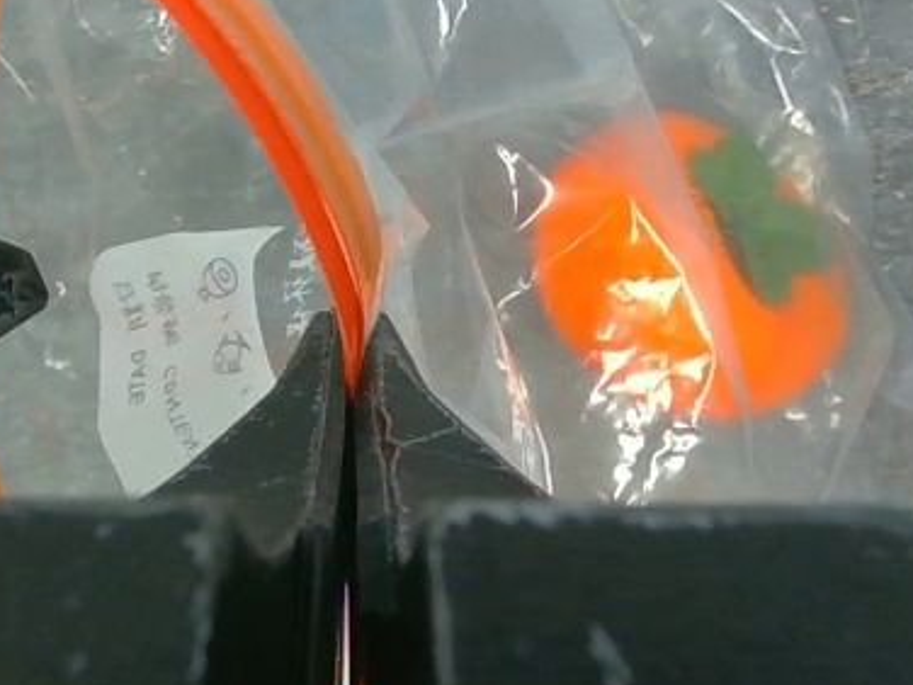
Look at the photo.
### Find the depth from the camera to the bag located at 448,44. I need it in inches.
12.4 in

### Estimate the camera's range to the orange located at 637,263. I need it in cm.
28.4 cm

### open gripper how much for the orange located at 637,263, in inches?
3.8 in

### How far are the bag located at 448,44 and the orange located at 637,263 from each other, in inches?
3.7 in

